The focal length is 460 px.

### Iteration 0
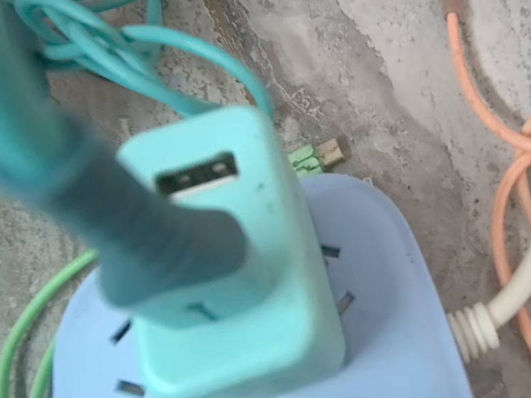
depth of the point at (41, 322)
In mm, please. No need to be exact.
The point at (41, 322) sits 173 mm from the camera.

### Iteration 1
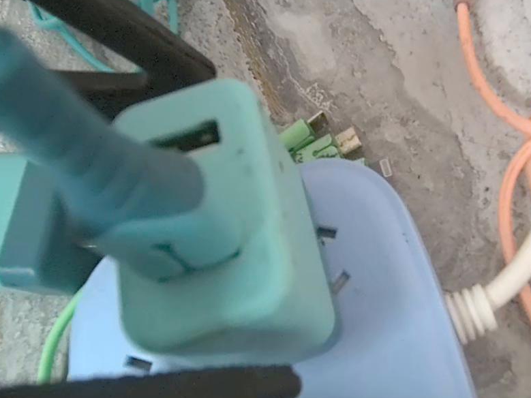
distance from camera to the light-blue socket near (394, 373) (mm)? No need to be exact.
Measured from the camera, the light-blue socket near (394, 373) is 96 mm away.
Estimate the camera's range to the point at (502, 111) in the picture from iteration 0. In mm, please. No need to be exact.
The point at (502, 111) in the picture from iteration 0 sits 134 mm from the camera.

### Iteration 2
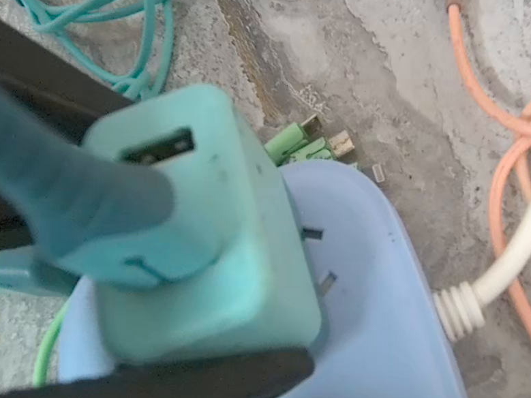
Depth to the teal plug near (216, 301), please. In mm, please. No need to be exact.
The distance between the lens and the teal plug near (216, 301) is 70 mm.
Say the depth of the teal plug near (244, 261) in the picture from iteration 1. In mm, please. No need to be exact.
The z-distance from the camera to the teal plug near (244, 261) in the picture from iteration 1 is 66 mm.

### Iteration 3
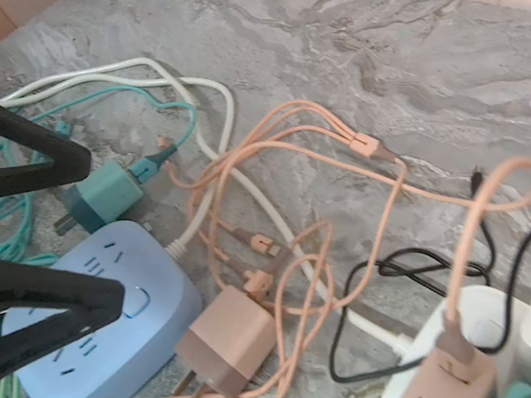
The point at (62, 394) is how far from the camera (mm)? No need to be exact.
The z-distance from the camera to the point at (62, 394) is 280 mm.
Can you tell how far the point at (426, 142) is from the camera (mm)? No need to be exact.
From the viewpoint of this photo, the point at (426, 142) is 330 mm away.
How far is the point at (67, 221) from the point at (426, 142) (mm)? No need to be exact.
A straight line from the point at (67, 221) to the point at (426, 142) would be 279 mm long.
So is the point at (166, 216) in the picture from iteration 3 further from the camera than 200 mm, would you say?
Yes.

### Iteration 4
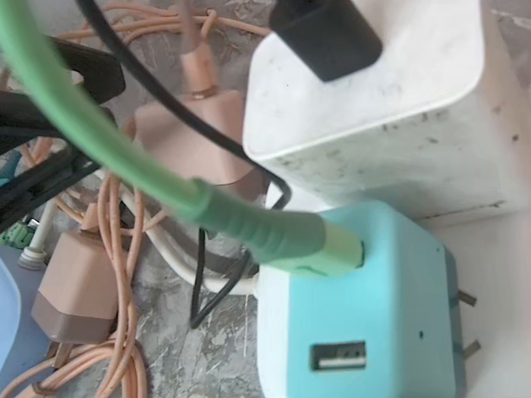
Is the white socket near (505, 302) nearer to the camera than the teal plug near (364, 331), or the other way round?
Of the teal plug near (364, 331) and the white socket near (505, 302), the shallower in depth is the teal plug.
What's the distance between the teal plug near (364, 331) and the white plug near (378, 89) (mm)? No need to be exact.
A string stretched from the teal plug near (364, 331) to the white plug near (378, 89) would measure 43 mm.
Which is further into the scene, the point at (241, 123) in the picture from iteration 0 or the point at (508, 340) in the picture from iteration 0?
From the camera's viewpoint, the farther of the point at (241, 123) in the picture from iteration 0 and the point at (508, 340) in the picture from iteration 0 is the point at (508, 340) in the picture from iteration 0.

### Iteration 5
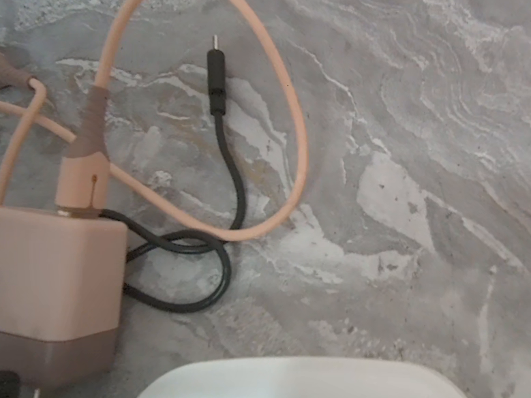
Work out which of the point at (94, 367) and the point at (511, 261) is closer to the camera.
Of the point at (94, 367) and the point at (511, 261), nearest the camera position is the point at (511, 261).
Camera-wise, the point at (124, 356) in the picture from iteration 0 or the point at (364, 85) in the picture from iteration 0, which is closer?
Between the point at (124, 356) in the picture from iteration 0 and the point at (364, 85) in the picture from iteration 0, the one closer to the camera is the point at (124, 356) in the picture from iteration 0.
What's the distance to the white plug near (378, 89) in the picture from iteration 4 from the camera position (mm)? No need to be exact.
Looking through the camera, the white plug near (378, 89) in the picture from iteration 4 is about 83 mm away.
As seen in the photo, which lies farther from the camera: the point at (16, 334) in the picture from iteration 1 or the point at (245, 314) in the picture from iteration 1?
For the point at (16, 334) in the picture from iteration 1 versus the point at (245, 314) in the picture from iteration 1, the deeper object is the point at (16, 334) in the picture from iteration 1.
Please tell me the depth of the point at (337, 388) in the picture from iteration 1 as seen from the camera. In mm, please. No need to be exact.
Seen from the camera, the point at (337, 388) in the picture from iteration 1 lies at a depth of 101 mm.
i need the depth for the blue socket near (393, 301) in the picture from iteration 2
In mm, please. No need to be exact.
The estimated depth of the blue socket near (393, 301) in the picture from iteration 2 from the camera is 100 mm.
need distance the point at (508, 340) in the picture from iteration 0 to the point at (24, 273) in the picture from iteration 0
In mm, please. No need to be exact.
A straight line from the point at (508, 340) in the picture from iteration 0 to the point at (24, 273) in the picture from iteration 0 would be 161 mm long.
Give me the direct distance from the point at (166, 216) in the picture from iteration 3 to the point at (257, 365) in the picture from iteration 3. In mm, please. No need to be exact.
distance from the point at (166, 216) in the picture from iteration 3 to the point at (257, 365) in the picture from iteration 3 is roughly 149 mm
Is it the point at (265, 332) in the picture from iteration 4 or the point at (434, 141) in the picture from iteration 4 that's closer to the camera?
Of the point at (434, 141) in the picture from iteration 4 and the point at (265, 332) in the picture from iteration 4, the one nearer the lens is the point at (434, 141) in the picture from iteration 4.
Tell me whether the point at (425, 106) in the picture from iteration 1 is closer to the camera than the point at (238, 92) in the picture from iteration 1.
No.
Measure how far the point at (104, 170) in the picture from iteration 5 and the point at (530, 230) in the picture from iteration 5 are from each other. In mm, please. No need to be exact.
As the crow flies, the point at (104, 170) in the picture from iteration 5 to the point at (530, 230) in the picture from iteration 5 is 137 mm.
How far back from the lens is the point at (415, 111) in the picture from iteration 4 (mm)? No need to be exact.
The camera depth at the point at (415, 111) in the picture from iteration 4 is 77 mm.
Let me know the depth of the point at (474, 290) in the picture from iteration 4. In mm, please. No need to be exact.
From the lens, the point at (474, 290) in the picture from iteration 4 is about 113 mm away.
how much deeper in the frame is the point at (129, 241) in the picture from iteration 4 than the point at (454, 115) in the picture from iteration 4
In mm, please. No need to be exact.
With the point at (454, 115) in the picture from iteration 4 set to zero depth, the point at (129, 241) in the picture from iteration 4 sits at 187 mm.
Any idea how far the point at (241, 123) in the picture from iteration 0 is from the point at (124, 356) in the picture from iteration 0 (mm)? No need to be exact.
A straight line from the point at (241, 123) in the picture from iteration 0 to the point at (124, 356) in the picture from iteration 0 would be 73 mm long.
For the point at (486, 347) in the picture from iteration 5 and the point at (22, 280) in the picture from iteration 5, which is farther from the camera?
Between the point at (486, 347) in the picture from iteration 5 and the point at (22, 280) in the picture from iteration 5, the one lying at greater depth is the point at (22, 280) in the picture from iteration 5.
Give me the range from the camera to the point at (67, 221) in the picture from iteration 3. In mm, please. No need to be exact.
The point at (67, 221) in the picture from iteration 3 appears at a camera distance of 398 mm.
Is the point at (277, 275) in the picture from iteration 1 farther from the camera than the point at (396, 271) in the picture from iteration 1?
No.
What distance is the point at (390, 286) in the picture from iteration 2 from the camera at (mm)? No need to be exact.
The depth of the point at (390, 286) in the picture from iteration 2 is 102 mm.
